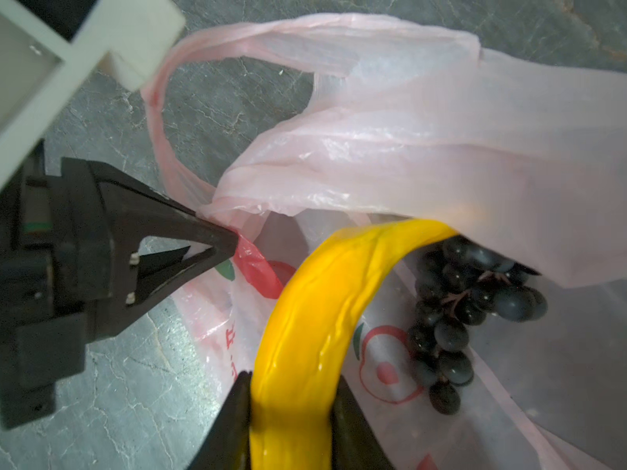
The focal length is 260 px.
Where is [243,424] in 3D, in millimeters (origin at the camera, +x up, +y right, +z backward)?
(-49, -20, -72)

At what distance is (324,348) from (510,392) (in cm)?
18.9

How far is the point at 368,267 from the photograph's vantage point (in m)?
0.08

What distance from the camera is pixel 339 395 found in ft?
0.26

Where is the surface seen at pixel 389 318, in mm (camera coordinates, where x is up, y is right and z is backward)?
(-58, 55, -200)

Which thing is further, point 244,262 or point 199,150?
point 199,150

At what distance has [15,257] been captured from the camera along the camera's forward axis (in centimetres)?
6.5

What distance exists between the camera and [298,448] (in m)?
0.07

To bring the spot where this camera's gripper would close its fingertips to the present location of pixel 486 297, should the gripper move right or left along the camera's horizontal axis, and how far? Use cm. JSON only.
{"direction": "right", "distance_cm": 11.1}

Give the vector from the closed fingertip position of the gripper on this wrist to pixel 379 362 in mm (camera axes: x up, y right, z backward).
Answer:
(-37, 56, -103)

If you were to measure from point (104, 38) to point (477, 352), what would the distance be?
0.25m

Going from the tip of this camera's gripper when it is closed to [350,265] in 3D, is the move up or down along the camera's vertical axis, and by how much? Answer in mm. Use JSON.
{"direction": "up", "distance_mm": 42}

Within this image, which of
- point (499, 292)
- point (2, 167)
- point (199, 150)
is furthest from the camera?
point (199, 150)

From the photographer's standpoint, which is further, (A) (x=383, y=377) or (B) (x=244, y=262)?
(A) (x=383, y=377)

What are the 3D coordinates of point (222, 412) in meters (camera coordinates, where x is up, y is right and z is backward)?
(-0.046, -0.026, -0.072)

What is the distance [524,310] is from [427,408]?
0.09 m

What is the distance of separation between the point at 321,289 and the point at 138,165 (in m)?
0.23

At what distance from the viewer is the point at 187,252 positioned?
0.15 metres

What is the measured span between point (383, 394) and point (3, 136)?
0.23m

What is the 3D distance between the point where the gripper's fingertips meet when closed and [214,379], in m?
0.13

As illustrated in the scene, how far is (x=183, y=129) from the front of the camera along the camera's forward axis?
0.23 meters

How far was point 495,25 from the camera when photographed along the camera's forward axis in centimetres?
22.8

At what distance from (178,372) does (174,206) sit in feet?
0.47

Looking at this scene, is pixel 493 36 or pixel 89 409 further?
pixel 493 36

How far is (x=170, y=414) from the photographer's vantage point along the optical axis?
196 millimetres

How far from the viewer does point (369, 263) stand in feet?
0.27

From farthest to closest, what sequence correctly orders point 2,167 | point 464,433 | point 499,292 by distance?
point 464,433, point 499,292, point 2,167
